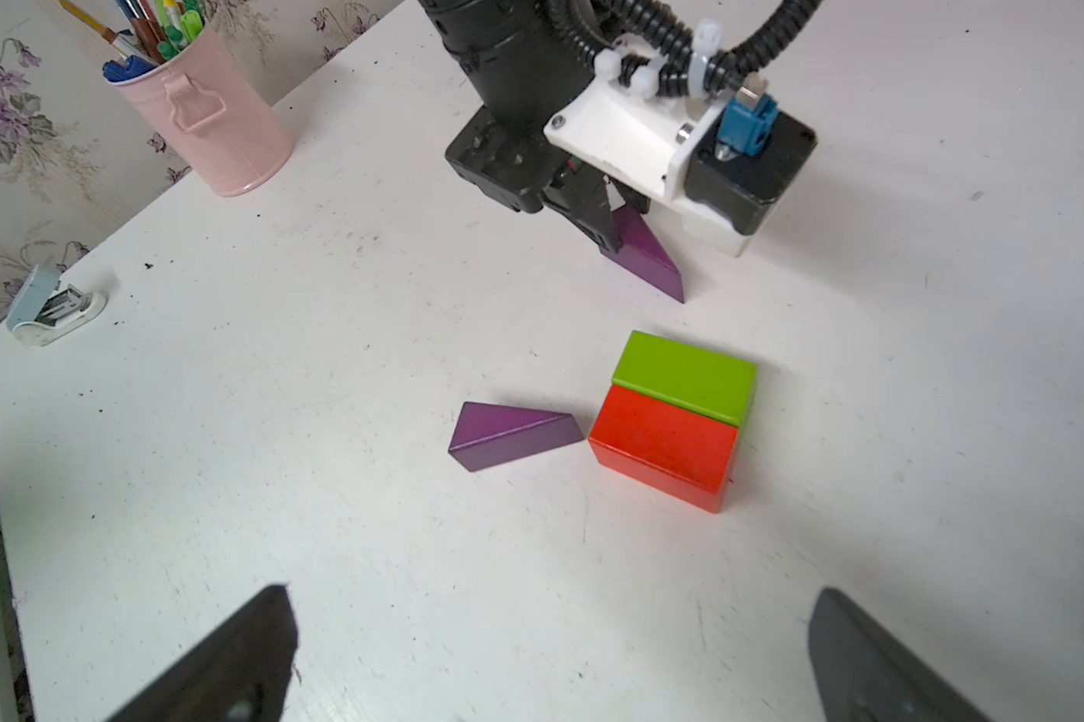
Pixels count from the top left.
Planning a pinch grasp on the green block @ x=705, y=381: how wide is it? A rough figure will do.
3 cm.

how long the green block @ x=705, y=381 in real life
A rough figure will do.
6 cm.

